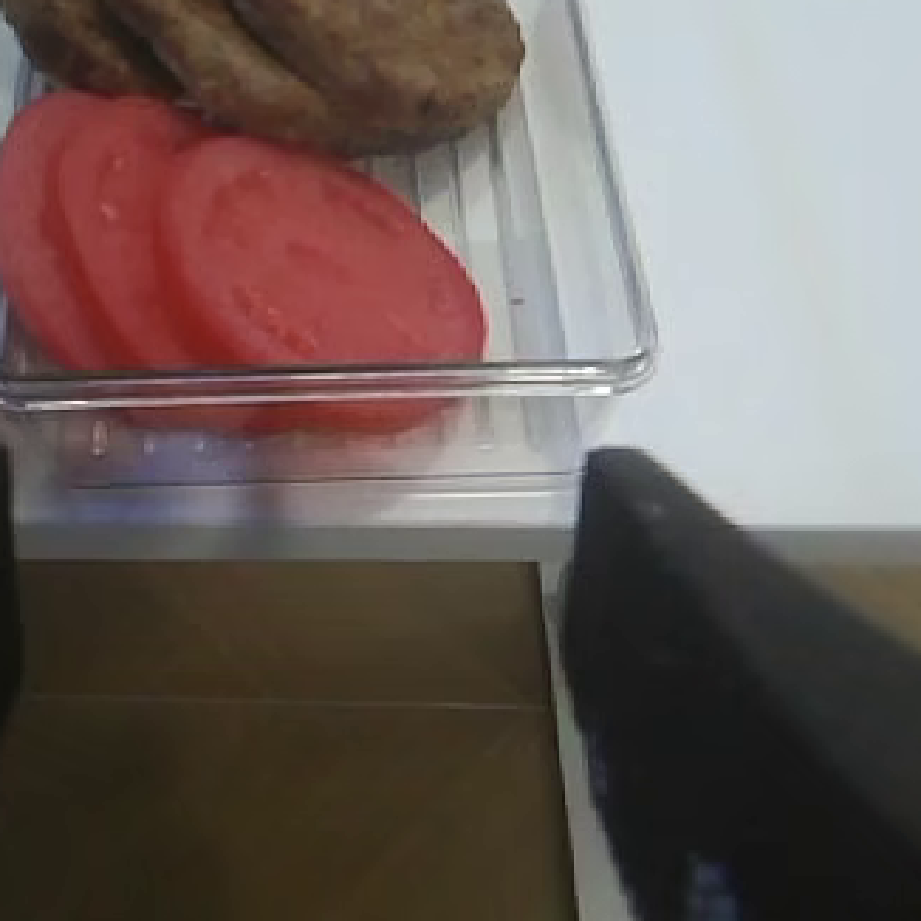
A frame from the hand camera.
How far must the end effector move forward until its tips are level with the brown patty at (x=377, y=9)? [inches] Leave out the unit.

9.0

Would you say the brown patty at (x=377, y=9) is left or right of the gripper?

right

